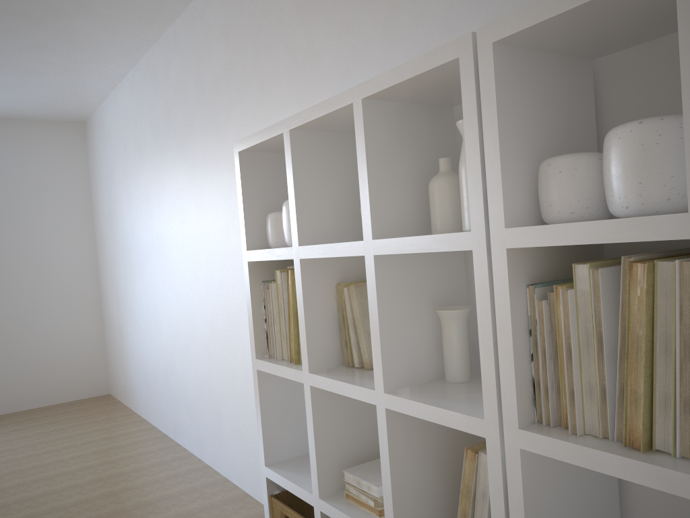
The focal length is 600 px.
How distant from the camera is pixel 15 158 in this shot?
5.74 m

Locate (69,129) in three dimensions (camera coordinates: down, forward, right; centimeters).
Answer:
(-140, 600, -277)

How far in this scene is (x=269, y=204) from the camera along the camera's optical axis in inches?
90.2

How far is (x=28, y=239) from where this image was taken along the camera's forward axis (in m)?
5.79

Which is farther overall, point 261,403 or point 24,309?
point 24,309

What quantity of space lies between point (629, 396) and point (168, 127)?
351cm

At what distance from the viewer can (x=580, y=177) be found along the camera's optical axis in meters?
1.14

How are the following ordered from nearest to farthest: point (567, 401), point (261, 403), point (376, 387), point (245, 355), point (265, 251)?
point (567, 401) → point (376, 387) → point (265, 251) → point (261, 403) → point (245, 355)

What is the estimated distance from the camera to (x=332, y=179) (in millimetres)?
1978

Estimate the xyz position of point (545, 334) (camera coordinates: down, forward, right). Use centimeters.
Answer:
(13, 120, 40)

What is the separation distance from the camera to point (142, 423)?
4.95 meters

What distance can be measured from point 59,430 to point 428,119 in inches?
178

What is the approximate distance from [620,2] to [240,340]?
2600mm

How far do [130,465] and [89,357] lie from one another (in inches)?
97.2

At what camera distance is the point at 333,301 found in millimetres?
1975

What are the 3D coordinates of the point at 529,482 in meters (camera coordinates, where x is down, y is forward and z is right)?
(0.44, 1.23, 0.38)

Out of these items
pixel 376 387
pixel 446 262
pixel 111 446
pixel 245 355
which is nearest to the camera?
pixel 376 387

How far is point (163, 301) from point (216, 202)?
1.32m

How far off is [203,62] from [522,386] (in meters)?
2.78

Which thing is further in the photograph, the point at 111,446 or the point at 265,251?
the point at 111,446

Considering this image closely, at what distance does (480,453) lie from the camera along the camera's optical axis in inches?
59.6

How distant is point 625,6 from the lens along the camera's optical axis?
104 centimetres

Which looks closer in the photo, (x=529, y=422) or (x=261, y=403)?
(x=529, y=422)
